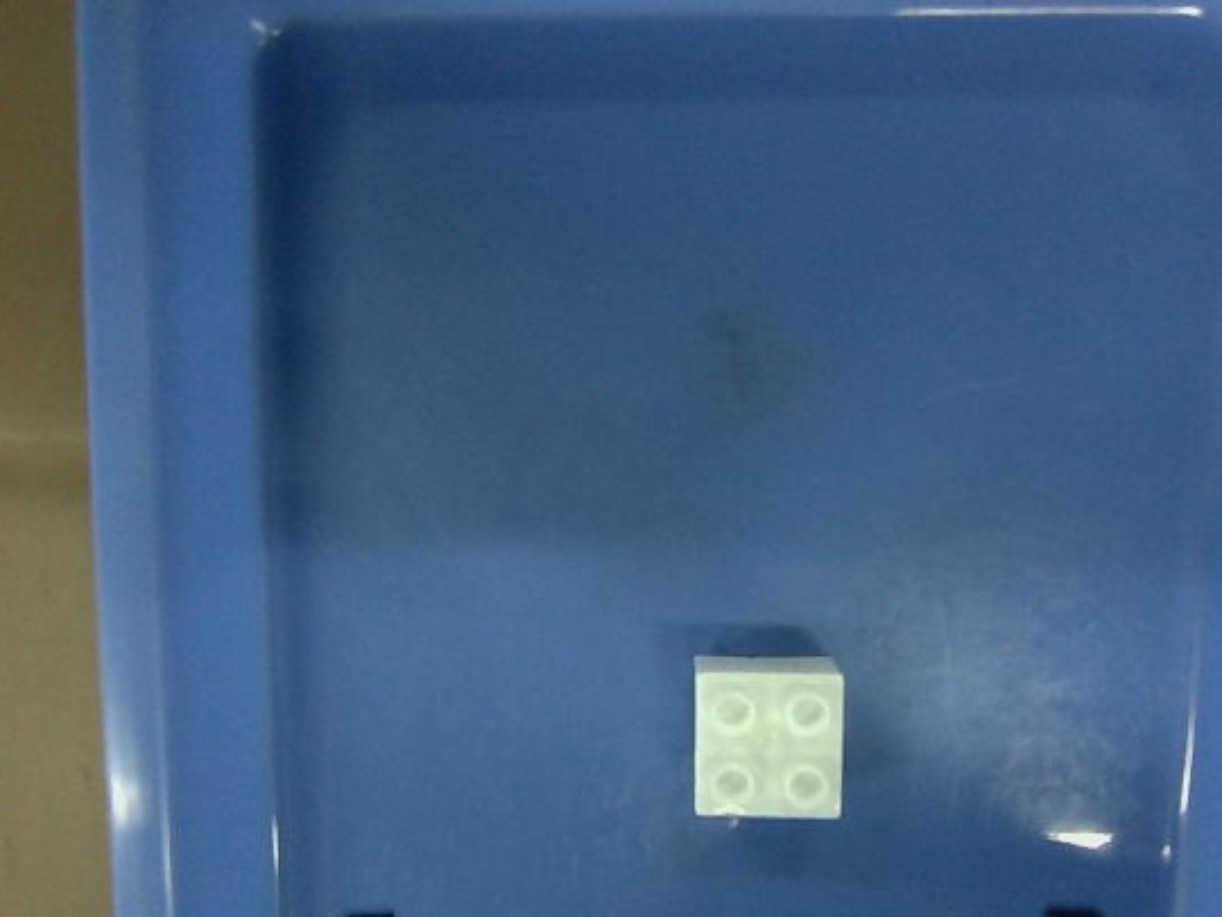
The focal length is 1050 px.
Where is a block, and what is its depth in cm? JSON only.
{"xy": [768, 712], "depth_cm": 24.0}
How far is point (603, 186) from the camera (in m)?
0.25
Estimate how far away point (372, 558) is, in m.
0.26
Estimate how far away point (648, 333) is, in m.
0.25
